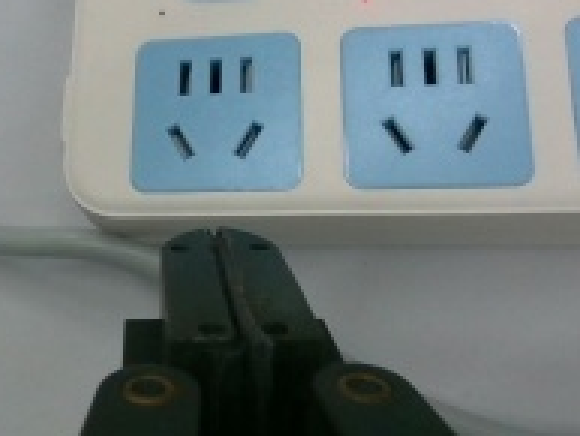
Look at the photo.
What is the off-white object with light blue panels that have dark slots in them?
It is a power strip.

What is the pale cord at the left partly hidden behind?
It is partly hidden behind the black gripper.

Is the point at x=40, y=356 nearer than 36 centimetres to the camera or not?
Yes

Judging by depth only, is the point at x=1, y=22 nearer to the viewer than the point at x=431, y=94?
No

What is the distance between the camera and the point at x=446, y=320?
15.5 centimetres

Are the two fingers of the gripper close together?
Yes, they are.

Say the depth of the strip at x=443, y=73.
13.7 centimetres

